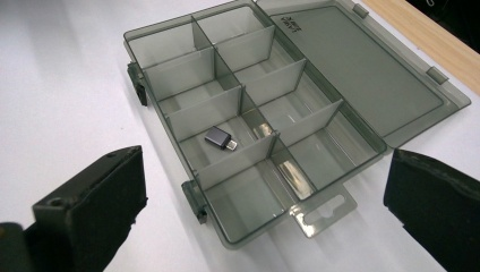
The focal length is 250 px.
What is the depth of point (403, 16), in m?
0.349
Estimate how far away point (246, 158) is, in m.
0.180
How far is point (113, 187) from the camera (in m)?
0.062
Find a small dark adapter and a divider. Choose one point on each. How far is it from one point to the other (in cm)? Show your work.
Small dark adapter: at (217, 137), depth ≈ 20.8 cm
Divider: at (277, 83), depth ≈ 21.8 cm
Offset across the image ≈ 7.1 cm
Depth offset = 21.8 - 20.8 = 1.0 cm
Straight-line distance = √(offset across the image² + depth offset²) = √(7.1² + 1.0²) = 7.2 cm
